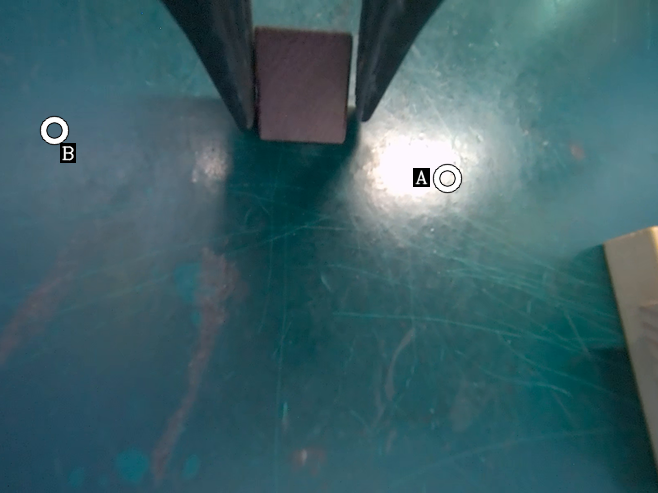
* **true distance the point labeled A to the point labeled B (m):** 0.132
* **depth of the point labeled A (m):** 0.099
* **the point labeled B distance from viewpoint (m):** 0.089
